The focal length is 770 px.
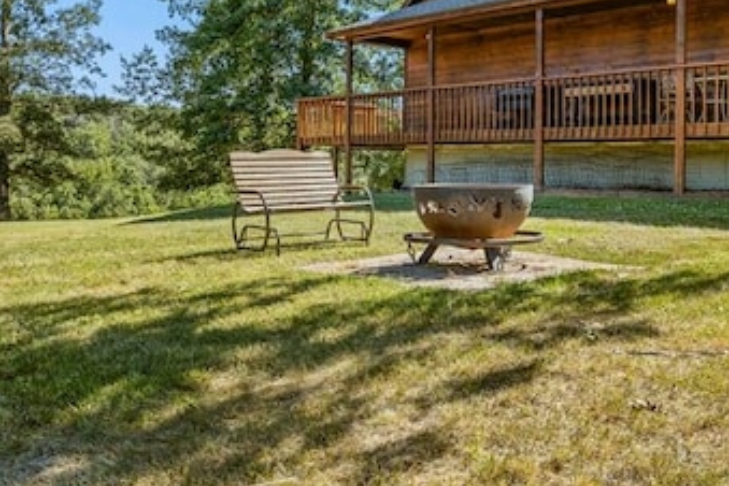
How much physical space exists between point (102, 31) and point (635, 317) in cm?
2676

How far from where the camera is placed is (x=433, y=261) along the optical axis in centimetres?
665

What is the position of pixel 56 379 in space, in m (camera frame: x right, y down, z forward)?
(-1.38, 0.62, 3.76)

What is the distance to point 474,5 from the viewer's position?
14.6 meters

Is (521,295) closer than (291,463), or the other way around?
(291,463)

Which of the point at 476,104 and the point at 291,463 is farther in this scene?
the point at 476,104

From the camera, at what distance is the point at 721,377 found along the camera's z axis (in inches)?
124

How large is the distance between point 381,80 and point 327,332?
951 inches

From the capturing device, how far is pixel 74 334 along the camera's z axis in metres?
4.61

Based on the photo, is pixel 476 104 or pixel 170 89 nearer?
pixel 476 104

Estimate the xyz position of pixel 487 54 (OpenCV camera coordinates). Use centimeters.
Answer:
(289, -441, 1748)

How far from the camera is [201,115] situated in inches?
1039

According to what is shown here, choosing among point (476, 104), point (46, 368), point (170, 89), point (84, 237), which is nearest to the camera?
point (46, 368)

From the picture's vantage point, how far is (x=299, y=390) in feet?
11.2

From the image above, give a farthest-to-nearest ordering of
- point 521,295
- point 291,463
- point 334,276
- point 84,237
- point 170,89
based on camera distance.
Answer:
point 170,89
point 84,237
point 334,276
point 521,295
point 291,463

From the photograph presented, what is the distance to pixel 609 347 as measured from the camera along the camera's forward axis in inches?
146

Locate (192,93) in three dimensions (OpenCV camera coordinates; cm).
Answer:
(-594, -529, 2759)

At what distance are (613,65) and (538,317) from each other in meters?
11.8

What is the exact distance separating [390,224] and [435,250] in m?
3.23

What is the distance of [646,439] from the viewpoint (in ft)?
8.66

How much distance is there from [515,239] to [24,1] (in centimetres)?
2597

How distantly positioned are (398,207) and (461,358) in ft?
30.1

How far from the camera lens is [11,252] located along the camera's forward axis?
8767mm
